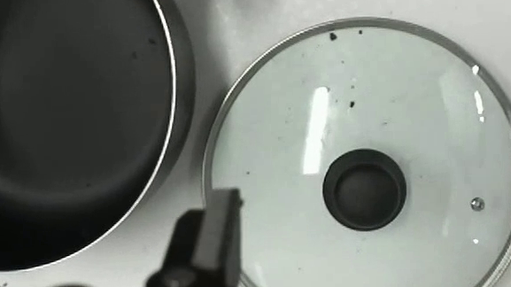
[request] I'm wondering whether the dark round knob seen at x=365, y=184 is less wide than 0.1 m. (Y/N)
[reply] Y.
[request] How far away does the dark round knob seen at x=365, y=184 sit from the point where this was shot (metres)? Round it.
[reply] 0.44
